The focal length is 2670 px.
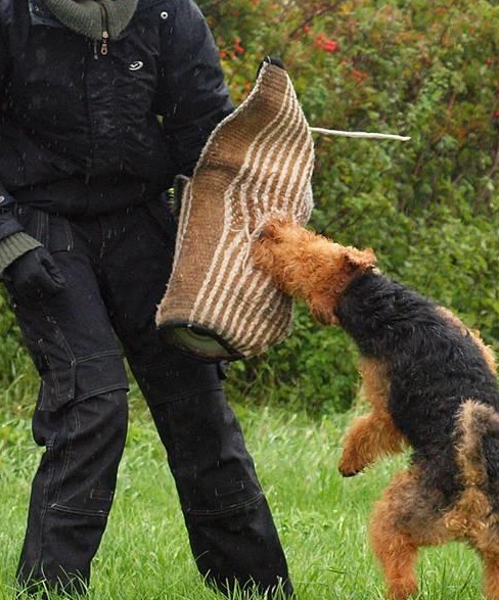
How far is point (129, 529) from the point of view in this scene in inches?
421

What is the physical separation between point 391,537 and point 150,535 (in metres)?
2.79

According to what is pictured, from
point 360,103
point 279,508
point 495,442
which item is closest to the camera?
point 495,442

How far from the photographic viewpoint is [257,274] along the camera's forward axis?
8.13m

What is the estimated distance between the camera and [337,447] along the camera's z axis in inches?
555

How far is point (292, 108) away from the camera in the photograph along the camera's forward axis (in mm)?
8565

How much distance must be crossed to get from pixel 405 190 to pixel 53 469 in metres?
10.1

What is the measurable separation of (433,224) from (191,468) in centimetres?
959

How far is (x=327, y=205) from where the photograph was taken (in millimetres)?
16662

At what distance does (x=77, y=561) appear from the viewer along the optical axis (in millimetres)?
8292

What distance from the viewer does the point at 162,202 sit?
352 inches

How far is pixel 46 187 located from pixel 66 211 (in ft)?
0.32

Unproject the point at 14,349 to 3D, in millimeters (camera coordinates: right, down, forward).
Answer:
(-1335, 279, 15179)

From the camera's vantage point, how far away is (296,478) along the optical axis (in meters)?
12.7

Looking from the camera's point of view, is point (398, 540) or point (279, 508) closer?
point (398, 540)

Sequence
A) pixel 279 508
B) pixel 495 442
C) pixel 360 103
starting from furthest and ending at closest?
pixel 360 103, pixel 279 508, pixel 495 442

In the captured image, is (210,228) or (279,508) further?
(279,508)

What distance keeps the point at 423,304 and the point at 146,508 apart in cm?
402

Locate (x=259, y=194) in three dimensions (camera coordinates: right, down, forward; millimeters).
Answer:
(31, -331, 8375)

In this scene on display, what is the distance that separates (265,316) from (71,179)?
79 centimetres

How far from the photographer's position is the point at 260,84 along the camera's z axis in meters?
8.32

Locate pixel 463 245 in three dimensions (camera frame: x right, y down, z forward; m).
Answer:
(1.37, -0.35, 17.11)

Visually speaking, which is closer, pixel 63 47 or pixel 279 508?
pixel 63 47
